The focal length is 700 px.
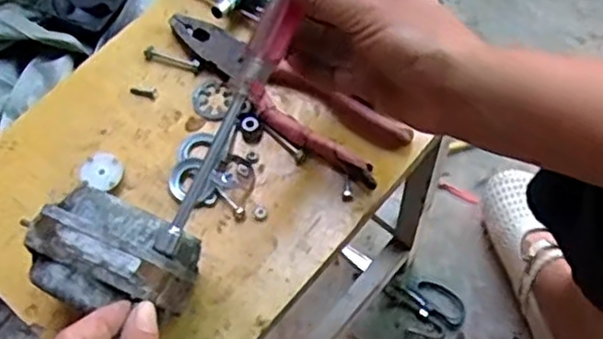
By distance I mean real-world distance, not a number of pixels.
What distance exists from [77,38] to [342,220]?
0.639 m

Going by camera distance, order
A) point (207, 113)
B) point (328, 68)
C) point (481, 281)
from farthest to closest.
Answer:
point (481, 281) → point (207, 113) → point (328, 68)

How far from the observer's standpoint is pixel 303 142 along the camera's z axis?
18.65 inches

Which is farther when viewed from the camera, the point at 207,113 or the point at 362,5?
the point at 207,113

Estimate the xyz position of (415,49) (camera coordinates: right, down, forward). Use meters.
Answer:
(0.058, -0.061, 0.353)

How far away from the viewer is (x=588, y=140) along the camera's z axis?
0.348 meters

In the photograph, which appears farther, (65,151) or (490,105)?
(65,151)

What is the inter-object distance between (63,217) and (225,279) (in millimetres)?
114

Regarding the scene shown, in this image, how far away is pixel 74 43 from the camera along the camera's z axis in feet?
3.134

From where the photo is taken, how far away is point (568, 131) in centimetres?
34.8

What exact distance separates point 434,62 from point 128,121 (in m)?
0.238

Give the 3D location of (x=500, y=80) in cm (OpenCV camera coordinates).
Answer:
(10.2, -4.5, 35.3)

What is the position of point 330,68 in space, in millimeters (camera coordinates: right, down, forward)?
(19, -65, 446)

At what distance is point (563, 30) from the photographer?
42.12 inches

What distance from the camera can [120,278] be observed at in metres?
0.364

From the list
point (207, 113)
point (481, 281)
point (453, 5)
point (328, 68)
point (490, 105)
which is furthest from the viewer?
point (453, 5)

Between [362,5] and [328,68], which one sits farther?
[328,68]

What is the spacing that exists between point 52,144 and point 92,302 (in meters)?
0.163

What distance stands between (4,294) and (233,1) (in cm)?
25.4

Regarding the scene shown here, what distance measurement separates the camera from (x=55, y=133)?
487mm

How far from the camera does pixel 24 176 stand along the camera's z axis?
475 mm

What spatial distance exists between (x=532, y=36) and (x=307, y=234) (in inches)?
29.67

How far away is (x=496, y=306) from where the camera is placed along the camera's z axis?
85.6 centimetres
